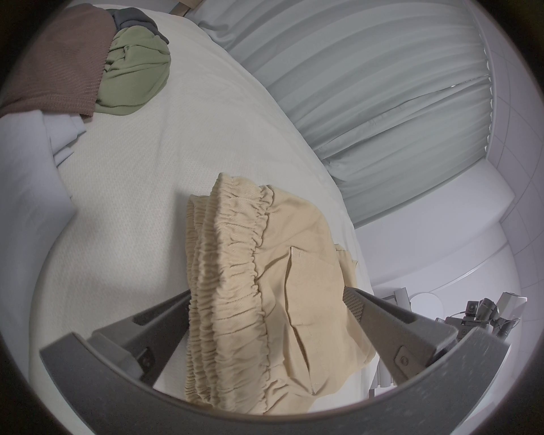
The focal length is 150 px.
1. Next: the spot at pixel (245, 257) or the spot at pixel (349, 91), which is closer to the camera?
spot at pixel (245, 257)
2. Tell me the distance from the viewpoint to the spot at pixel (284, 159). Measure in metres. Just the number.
0.333
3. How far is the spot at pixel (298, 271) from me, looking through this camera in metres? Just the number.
0.133
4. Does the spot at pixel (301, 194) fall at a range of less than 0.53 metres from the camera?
yes
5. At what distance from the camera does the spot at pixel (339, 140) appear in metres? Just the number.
1.065
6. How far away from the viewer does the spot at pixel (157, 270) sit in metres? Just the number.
0.071
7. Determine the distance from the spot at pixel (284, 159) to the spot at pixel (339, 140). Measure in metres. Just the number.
1.029
